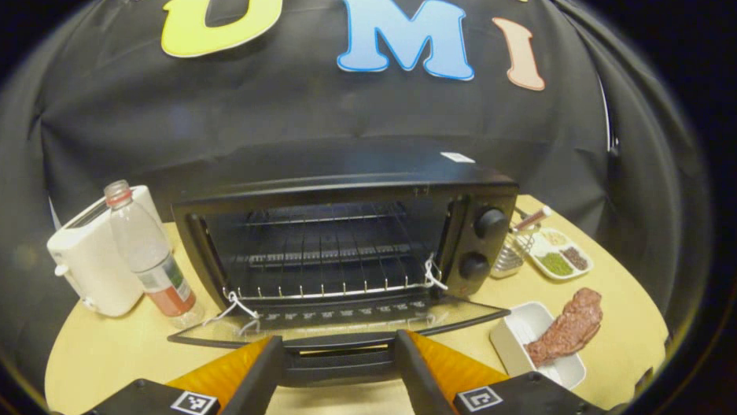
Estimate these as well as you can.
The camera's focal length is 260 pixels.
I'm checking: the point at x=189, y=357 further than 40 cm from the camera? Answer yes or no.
No

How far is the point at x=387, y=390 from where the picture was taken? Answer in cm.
19.4 cm

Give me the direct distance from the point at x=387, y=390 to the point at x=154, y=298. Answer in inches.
11.6 in

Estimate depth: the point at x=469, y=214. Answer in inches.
9.5 in

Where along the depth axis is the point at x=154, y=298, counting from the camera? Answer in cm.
20.0 cm

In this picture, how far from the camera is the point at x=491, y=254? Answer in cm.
26.6 cm

